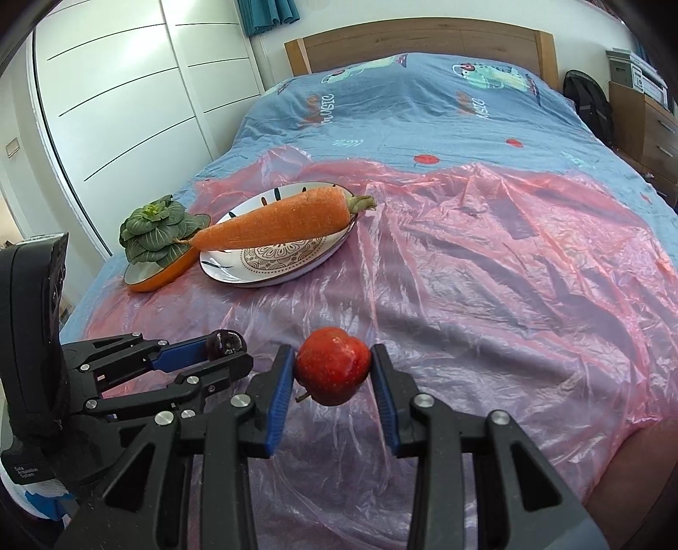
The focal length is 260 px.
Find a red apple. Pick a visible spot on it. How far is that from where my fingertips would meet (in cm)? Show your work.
Where the fingertips would meet: at (332, 355), depth ≈ 12.9 cm
Red apple: at (333, 364), depth ≈ 10.2 cm
Ahead = object depth − fingertip depth = 10.2 − 12.9 = -2.7 cm
Right of the fingertips ≈ 0.0 cm
Down from the fingertips ≈ -0.4 cm
Straight-line distance = √(ahead² + right² + down²) = √((-2.7)² + 0.0² + (-0.4)²) = 2.7 cm
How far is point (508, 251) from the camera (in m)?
0.18
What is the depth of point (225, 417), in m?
0.07
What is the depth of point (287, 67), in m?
1.20
